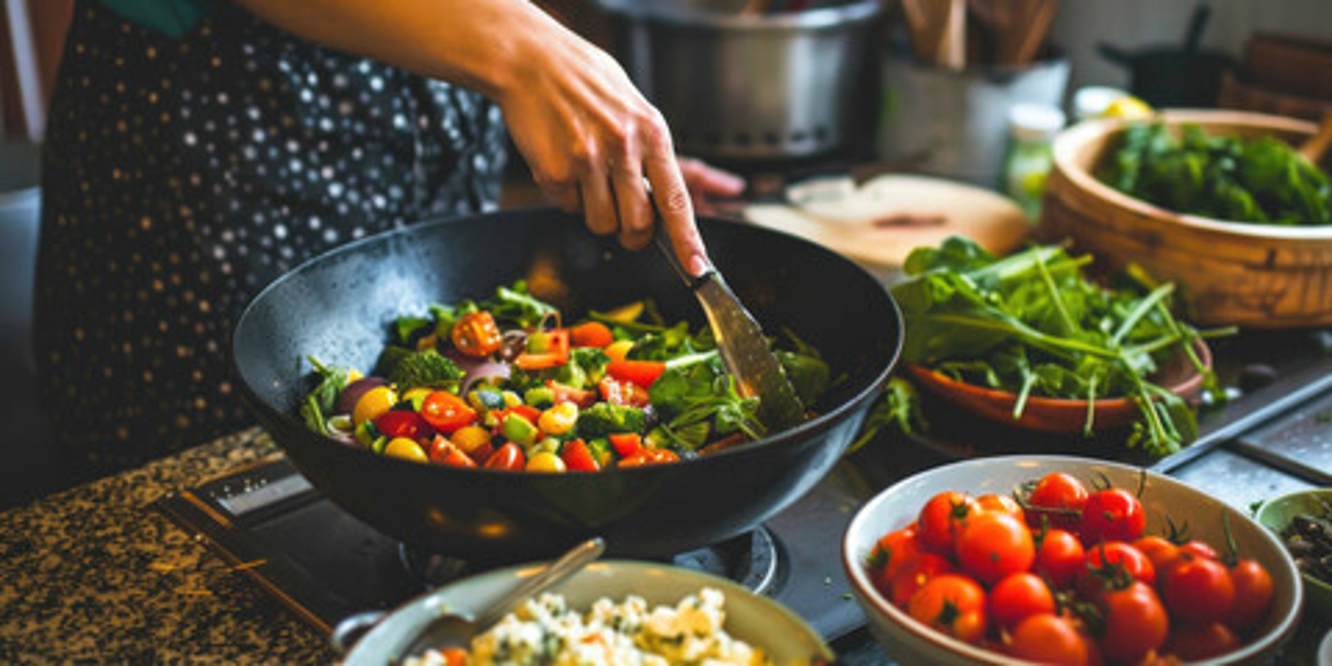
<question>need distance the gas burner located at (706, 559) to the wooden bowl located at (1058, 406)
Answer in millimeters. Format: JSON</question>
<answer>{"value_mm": 231}</answer>
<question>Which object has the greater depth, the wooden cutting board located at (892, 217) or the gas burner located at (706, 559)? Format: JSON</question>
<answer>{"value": "wooden cutting board"}</answer>
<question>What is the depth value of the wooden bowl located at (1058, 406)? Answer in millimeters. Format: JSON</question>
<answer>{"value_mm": 1026}</answer>
